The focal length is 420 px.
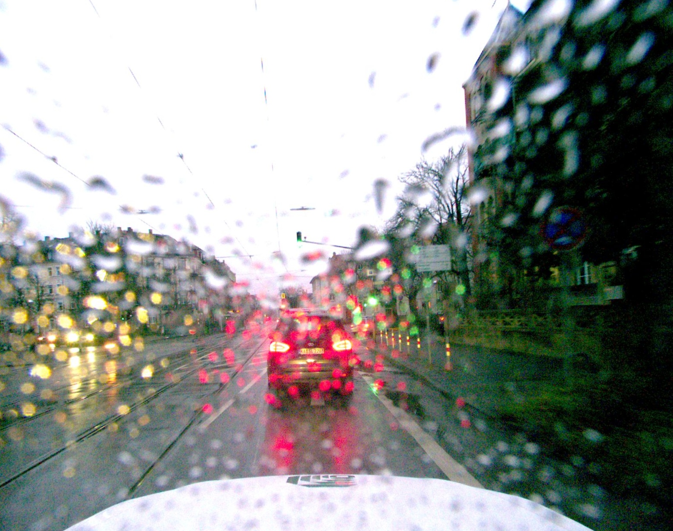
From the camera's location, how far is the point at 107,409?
23.3 feet

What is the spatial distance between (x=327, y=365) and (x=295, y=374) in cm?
65

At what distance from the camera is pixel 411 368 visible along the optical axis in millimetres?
11891

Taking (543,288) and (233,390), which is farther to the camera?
(543,288)

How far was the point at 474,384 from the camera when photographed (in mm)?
8880

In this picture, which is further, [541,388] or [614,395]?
[541,388]

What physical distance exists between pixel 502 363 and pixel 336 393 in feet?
17.2

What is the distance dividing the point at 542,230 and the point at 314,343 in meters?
4.33

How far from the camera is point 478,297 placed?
78.1ft

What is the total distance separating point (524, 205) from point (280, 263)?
29.2 metres

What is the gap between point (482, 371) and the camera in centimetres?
1001

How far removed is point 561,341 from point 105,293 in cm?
4508

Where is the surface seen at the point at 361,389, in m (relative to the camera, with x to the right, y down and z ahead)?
(0.53, 2.49, 8.27)

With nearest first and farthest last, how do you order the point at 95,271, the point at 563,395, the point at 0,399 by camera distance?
1. the point at 563,395
2. the point at 0,399
3. the point at 95,271

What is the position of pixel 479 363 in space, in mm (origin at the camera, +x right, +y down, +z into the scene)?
(3889, 2645, 11325)

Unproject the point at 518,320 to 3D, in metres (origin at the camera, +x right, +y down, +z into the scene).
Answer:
(5.84, 1.79, 13.63)

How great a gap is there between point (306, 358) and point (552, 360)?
22.9ft

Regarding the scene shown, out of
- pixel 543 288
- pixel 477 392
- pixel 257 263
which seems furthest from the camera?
pixel 257 263

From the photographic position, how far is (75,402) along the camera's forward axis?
26.3 feet

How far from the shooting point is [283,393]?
780 centimetres

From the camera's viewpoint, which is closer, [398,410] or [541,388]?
[541,388]

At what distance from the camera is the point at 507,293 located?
2161cm

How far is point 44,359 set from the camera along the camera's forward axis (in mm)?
21965
